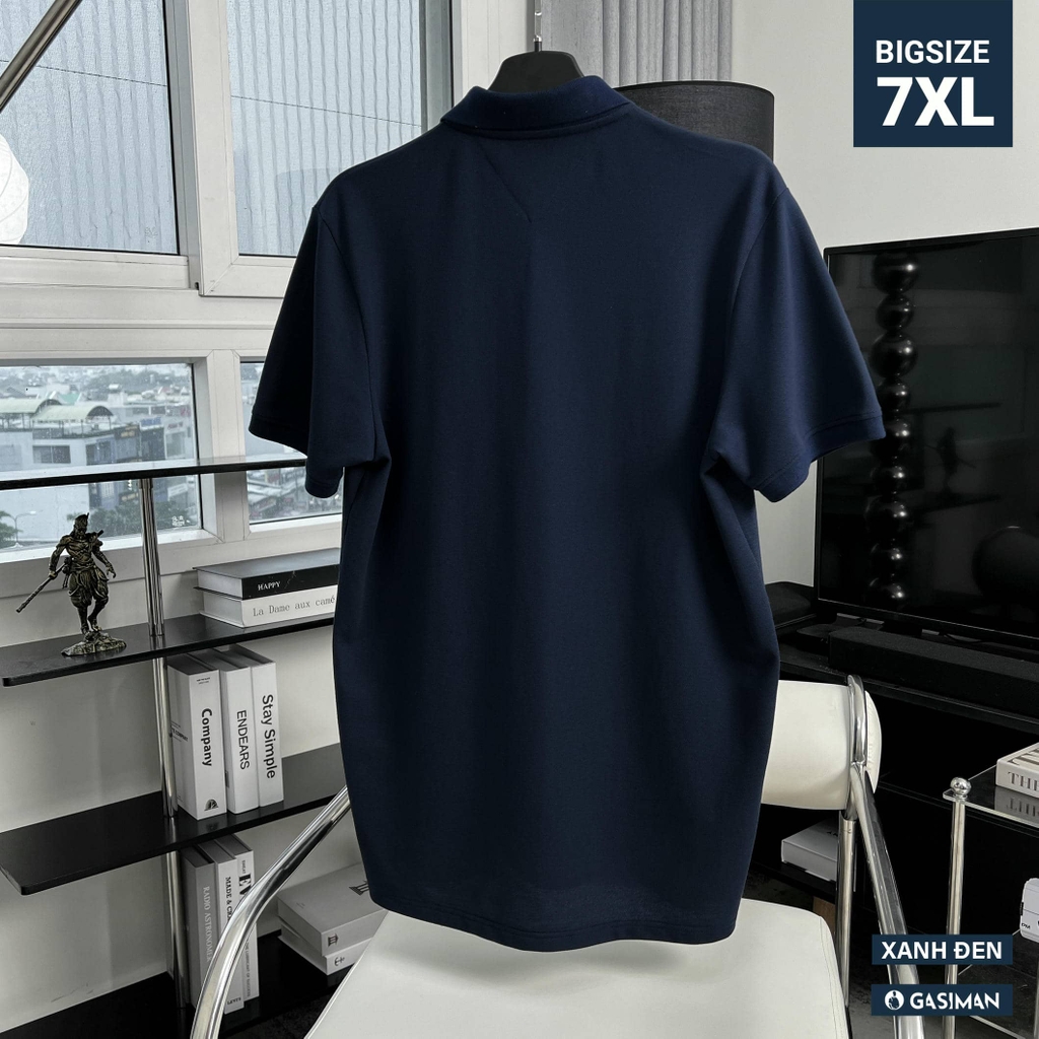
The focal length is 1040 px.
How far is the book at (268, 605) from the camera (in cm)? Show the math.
Opposite edges: (202, 608), (335, 604)
Real span ≈ 23.5 cm
Apparent span = √((335 − 202)² + (608 − 604)²) = 133 px
Depth = focal length × real span ÷ apparent span = 1040 × 23.5 ÷ 133 = 183.8 cm
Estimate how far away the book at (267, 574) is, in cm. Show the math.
Opposite edges: (197, 585), (338, 565)
Real span ≈ 25.1 cm
Apparent span = √((338 − 197)² + (585 − 565)²) = 142 px
Depth = focal length × real span ÷ apparent span = 1040 × 25.1 ÷ 142 = 183.8 cm
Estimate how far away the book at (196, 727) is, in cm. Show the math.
Opposite edges: (190, 656), (200, 819)
Real span ≈ 27.2 cm
Apparent span = √((200 − 190)² + (819 − 656)²) = 163 px
Depth = focal length × real span ÷ apparent span = 1040 × 27.2 ÷ 163 = 173.5 cm
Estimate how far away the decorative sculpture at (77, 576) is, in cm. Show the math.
Opposite edges: (79, 515), (79, 656)
Real span ≈ 21.2 cm
Apparent span = 656 − 515 = 141 px
Depth = focal length × real span ÷ apparent span = 1040 × 21.2 ÷ 141 = 156.4 cm
